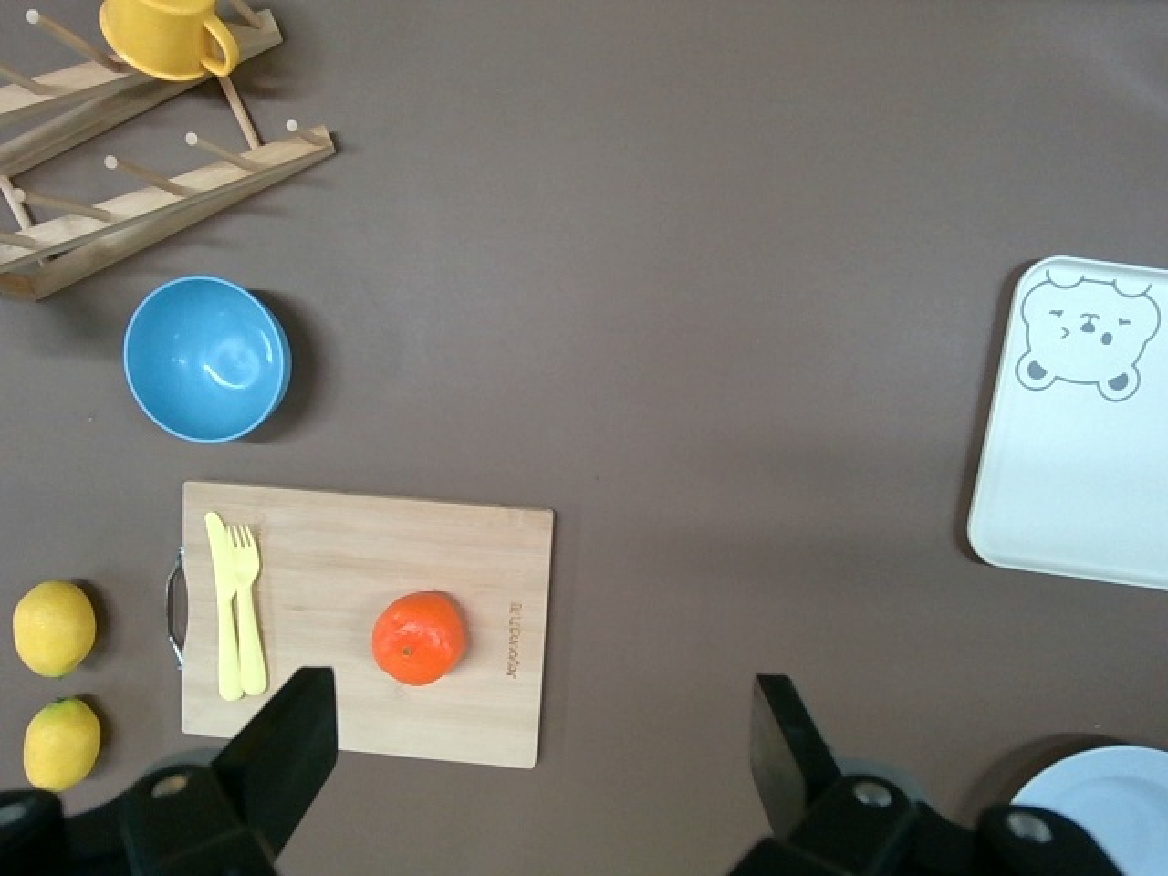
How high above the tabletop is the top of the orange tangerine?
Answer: 0.07 m
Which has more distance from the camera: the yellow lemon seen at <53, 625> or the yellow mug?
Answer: the yellow lemon
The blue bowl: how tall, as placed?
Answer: 0.05 m
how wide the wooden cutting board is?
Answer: 0.32 m
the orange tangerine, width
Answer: 0.08 m
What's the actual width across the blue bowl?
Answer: 0.13 m
